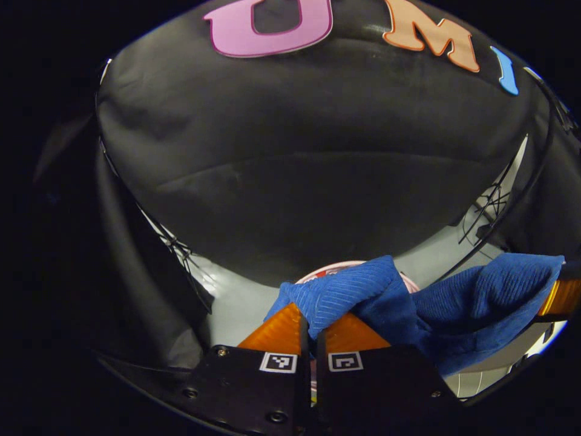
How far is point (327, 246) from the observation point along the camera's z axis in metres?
0.684

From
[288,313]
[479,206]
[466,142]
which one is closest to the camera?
[288,313]

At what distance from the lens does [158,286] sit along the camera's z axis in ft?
1.675

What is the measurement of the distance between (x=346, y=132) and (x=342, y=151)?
0.052m

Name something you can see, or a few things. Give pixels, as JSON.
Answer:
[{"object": "ribbed blue garment", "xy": [458, 303]}]

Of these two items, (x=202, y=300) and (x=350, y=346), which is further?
(x=202, y=300)

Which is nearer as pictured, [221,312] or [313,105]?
[313,105]

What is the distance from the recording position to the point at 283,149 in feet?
1.347

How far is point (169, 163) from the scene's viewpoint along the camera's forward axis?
39.6 cm

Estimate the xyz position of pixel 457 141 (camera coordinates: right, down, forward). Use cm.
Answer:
(43.1, -23.9, 32.9)

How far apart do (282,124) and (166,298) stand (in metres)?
0.714

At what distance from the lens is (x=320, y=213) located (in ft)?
1.836

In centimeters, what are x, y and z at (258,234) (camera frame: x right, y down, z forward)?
(-10.4, 5.7, 60.8)

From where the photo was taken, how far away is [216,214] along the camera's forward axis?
21.01 inches

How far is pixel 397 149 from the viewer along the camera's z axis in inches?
15.97

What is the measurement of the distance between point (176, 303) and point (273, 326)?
70.9 centimetres

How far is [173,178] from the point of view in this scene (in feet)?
1.404

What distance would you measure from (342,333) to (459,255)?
117.9 cm
